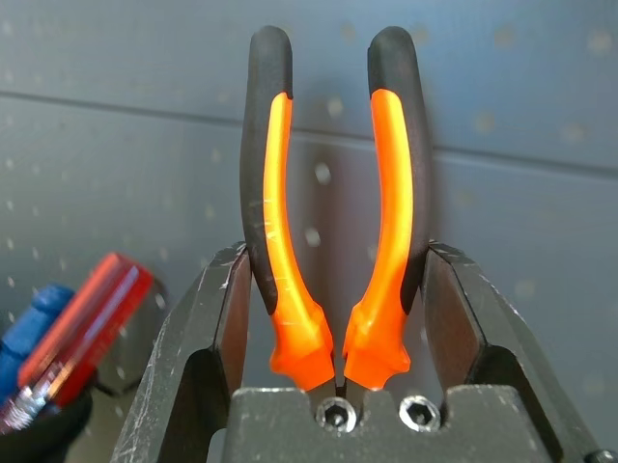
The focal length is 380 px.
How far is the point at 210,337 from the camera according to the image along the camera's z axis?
0.287ft

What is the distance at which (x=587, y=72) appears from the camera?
11.0cm

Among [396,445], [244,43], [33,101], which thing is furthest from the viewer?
[33,101]

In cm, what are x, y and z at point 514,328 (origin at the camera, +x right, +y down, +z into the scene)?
(4.8, 2.3, 8.8)

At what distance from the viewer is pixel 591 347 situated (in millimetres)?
115

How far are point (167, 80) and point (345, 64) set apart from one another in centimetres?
8.5

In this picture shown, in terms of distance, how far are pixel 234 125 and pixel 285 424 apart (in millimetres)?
125

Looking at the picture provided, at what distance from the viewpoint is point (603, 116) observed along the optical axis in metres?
0.109

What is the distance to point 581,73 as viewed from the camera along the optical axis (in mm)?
111

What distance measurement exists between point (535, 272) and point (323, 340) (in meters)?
0.070

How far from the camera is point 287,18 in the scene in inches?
5.70

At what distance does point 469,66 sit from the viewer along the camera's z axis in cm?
12.1

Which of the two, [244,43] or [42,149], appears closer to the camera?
[244,43]

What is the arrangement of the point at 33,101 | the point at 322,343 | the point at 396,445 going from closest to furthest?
the point at 396,445, the point at 322,343, the point at 33,101

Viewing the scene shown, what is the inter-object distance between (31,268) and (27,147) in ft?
0.239

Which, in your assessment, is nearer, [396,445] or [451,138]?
[396,445]

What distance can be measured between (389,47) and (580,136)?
6.2 cm

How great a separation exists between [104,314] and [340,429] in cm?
13.6

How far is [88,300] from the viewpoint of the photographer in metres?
0.161

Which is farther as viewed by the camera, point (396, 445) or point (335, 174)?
point (335, 174)

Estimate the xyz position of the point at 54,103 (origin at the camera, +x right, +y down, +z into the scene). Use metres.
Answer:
(-0.138, -0.068, 0.206)

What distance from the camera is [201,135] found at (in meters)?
0.167

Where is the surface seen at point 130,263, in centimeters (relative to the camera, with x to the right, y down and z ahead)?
(-7.9, 1.6, 17.1)
